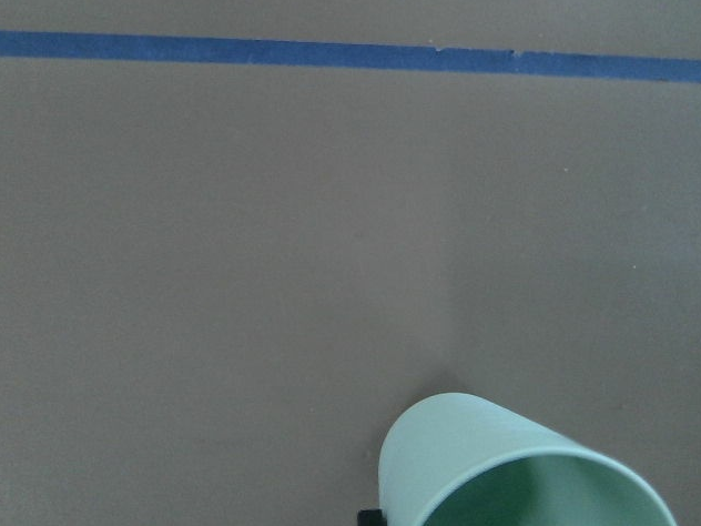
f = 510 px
The camera sees the surface at [247, 292] at a depth of 205 millimetres.
The camera sees the surface at [186, 209] at a depth of 202 millimetres.
The camera is separated from the surface at [644, 30] by 215 millimetres.
The depth of the surface at [540, 134] is 213 millimetres.
The real-world distance between the surface at [644, 30] and the surface at [152, 226] is approximately 218 millimetres.
The distance between the camera and the surface at [374, 240] comes out to 208 millimetres.
The surface at [477, 251] lies at roughly 212 millimetres from the camera.
